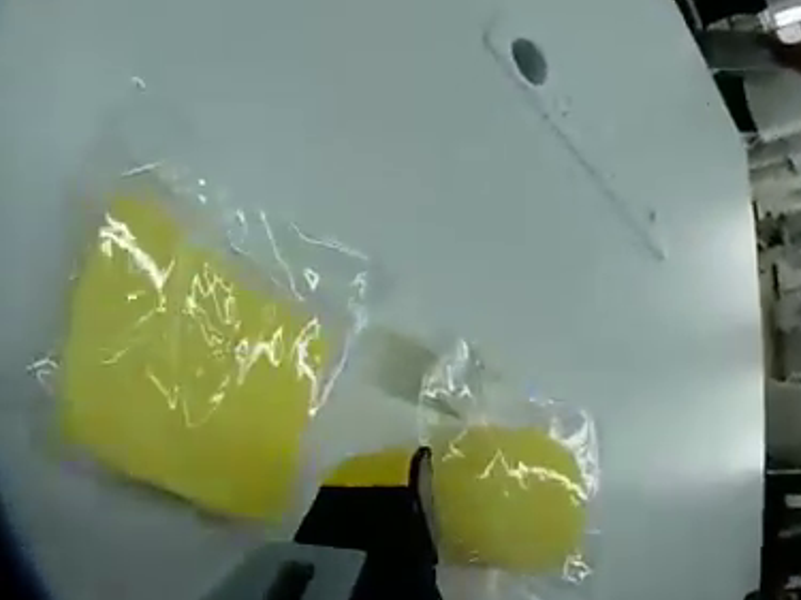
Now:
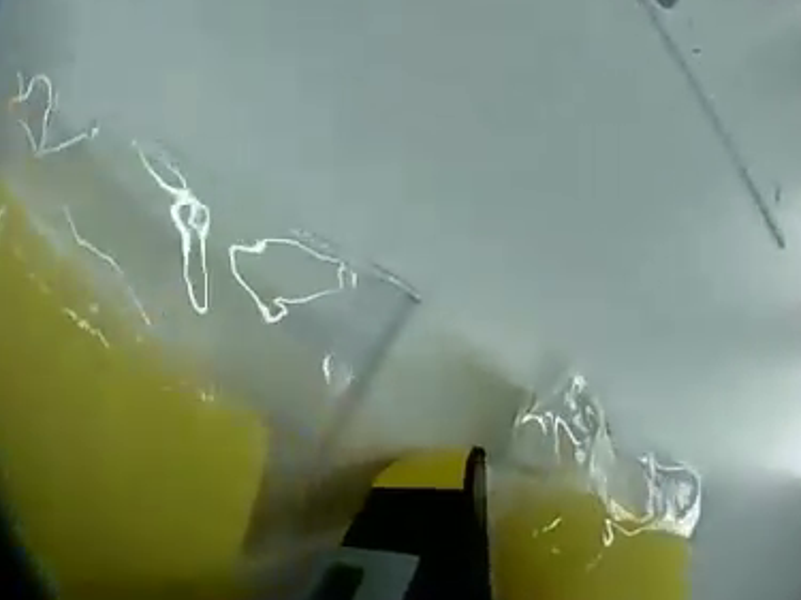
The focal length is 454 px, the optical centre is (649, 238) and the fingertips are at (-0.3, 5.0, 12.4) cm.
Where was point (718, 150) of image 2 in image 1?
[595, 195]
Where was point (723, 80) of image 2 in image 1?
[597, 132]
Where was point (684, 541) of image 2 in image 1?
[575, 461]
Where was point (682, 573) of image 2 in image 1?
[578, 492]
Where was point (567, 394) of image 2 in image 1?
[459, 352]
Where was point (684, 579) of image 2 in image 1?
[582, 499]
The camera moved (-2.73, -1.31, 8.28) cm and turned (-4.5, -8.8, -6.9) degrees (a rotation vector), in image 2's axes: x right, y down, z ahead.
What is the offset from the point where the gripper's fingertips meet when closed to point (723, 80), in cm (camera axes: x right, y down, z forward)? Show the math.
Match in image 1: (597, 132)
Lens distortion: too large to triangulate
Depth ~ 30.6 cm
Right of the camera ~ 5.2 cm
Down from the camera ~ -11.3 cm
Offset = (right, down, depth) - fingertips = (5.2, -11.3, 30.6) - (-0.3, 5.0, 12.4) = (5.5, -16.3, 18.2) cm
Between the fingers? no
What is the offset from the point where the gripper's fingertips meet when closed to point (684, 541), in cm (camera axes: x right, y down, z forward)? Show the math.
Match in image 1: (575, 461)
Lens distortion: too large to triangulate
Depth ~ 14.7 cm
Right of the camera ~ 1.4 cm
Down from the camera ~ 11.7 cm
Offset = (right, down, depth) - fingertips = (1.4, 11.7, 14.7) - (-0.3, 5.0, 12.4) = (1.7, 6.7, 2.3) cm
Between the fingers? no
